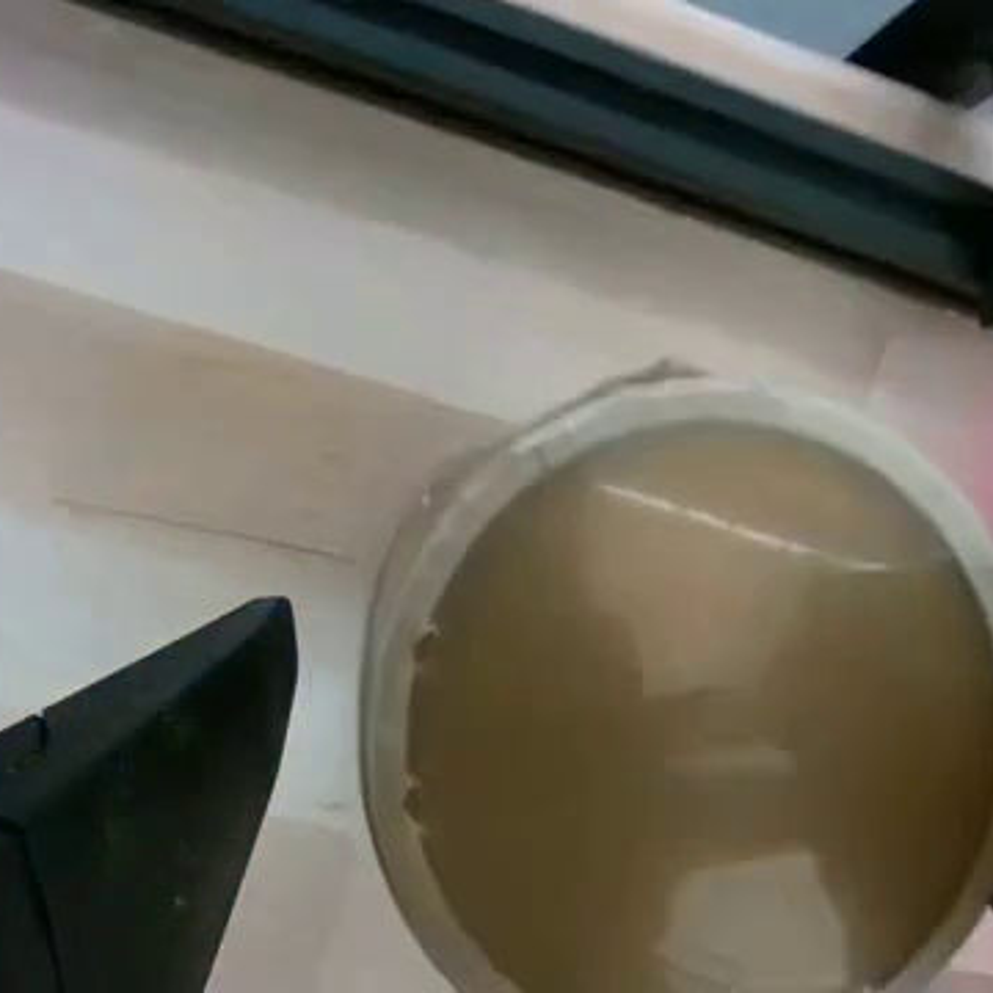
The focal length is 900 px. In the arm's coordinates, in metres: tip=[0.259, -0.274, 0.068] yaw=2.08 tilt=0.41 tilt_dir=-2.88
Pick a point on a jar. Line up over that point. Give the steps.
Jar: at (701, 677)
Spot straight below the gripper: (614, 641)
Error right in the picture ≈ 0.000 m
Error up in the picture ≈ 0.002 m
Picture right, in the arm's axes = (cos(yaw), sin(yaw)) = (cos(2.08), sin(2.08)) = (-0.487, 0.873)
Picture up, in the arm's axes = (-sin(yaw), cos(yaw)) = (-0.873, -0.487)
Move = error right · picture right + error up · picture up = 0.000 · (-0.487, 0.873) + 0.002 · (-0.873, -0.487) = (-0.002, -0.001) m
New position = tip + move = (0.259, -0.274) + (-0.002, -0.001) = (0.257, -0.275) m
Distance to move = √((-0.002)² + (-0.001)²) = 0.002 m
Lined up before the move (within 0.02 m)? 0.002 < 0.02, so yes
